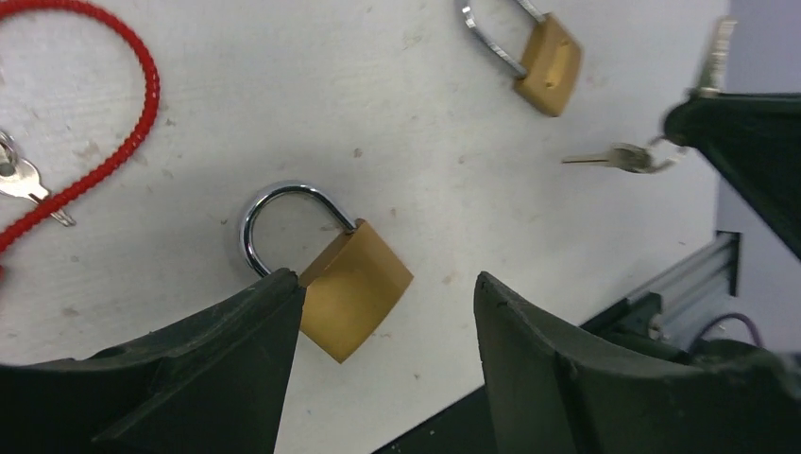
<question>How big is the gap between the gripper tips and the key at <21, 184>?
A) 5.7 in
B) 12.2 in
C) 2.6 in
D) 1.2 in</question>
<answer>A</answer>
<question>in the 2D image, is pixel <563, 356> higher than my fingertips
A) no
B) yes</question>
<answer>A</answer>
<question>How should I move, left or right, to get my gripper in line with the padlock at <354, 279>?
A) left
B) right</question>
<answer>A</answer>
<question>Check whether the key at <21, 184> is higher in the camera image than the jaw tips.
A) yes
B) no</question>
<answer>A</answer>
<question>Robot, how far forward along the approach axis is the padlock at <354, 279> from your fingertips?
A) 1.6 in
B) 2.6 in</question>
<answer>A</answer>
